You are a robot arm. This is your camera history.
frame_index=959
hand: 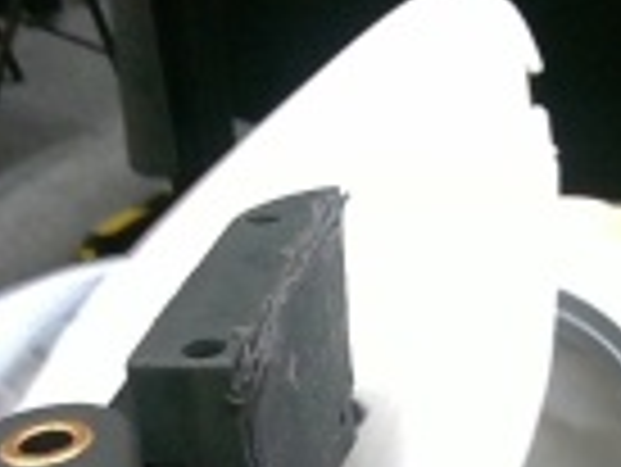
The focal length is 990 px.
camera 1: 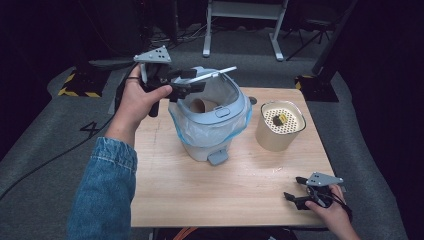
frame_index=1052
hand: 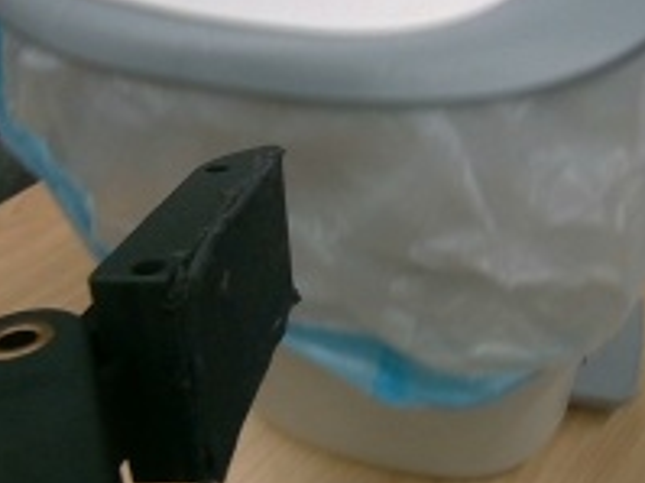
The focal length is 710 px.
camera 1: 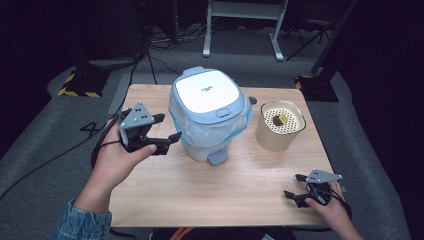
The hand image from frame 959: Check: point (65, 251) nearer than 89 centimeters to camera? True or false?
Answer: false
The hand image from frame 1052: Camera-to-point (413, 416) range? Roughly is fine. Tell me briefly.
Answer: Estimated at 30 centimeters.
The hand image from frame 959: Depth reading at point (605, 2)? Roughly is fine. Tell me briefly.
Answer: It's about 90 centimeters away.
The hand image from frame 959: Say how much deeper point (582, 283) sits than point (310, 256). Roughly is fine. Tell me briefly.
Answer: My estimate is 14 centimeters.
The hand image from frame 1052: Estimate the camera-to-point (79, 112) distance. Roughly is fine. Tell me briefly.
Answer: Close to 19 centimeters.
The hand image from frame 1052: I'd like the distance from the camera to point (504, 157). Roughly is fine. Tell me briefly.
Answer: Point (504, 157) sits about 16 centimeters away.
